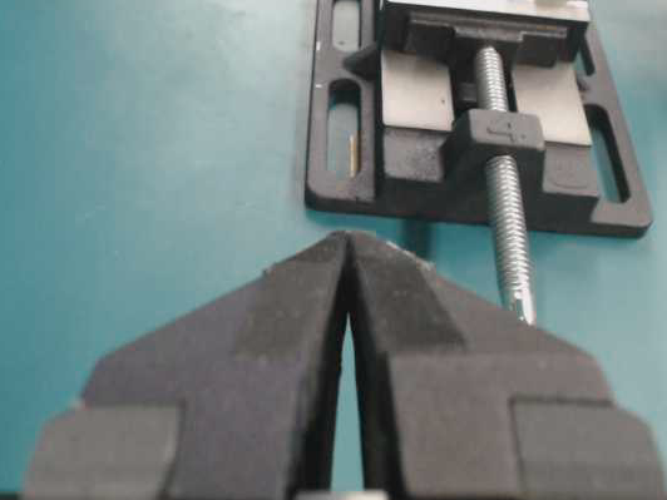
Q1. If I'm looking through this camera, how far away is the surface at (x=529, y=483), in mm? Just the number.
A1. 69

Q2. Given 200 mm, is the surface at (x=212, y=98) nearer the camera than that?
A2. No.

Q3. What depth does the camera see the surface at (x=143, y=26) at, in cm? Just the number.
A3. 43.9

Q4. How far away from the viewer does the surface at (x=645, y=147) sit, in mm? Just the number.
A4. 426

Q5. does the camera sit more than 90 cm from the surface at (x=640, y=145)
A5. No.

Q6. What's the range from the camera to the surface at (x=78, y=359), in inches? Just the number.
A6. 12.2

